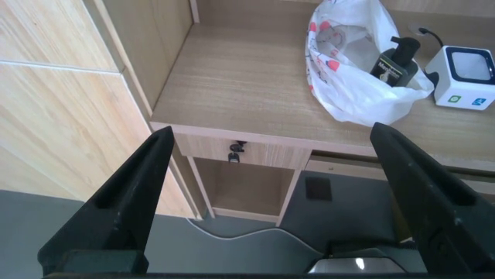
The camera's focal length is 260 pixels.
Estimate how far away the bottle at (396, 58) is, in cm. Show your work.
True size ≈ 6.3 cm
Edges: (384, 51), (417, 71)
Size in pixels = √((417 − 384)² + (71 − 51)²) = 39 px
Distance from the camera = focal length × true size ÷ size in pixels = 260 × 6.3 ÷ 39 = 42.0 cm
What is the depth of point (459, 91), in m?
0.480
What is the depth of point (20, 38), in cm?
35.4
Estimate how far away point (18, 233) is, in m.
1.075
